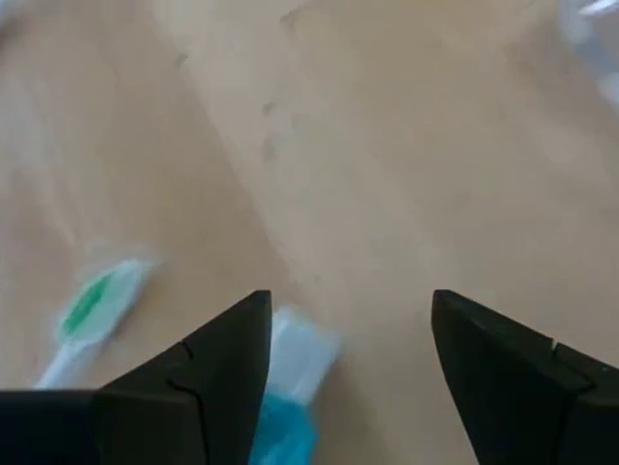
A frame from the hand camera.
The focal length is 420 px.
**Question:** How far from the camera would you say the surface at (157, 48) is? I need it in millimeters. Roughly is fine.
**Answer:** 182

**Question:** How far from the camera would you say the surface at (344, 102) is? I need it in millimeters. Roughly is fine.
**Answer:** 158

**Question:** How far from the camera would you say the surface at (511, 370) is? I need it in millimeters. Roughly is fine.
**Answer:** 71

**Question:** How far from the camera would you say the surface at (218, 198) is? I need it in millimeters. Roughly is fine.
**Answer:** 154

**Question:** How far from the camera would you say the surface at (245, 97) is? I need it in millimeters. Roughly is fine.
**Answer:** 166

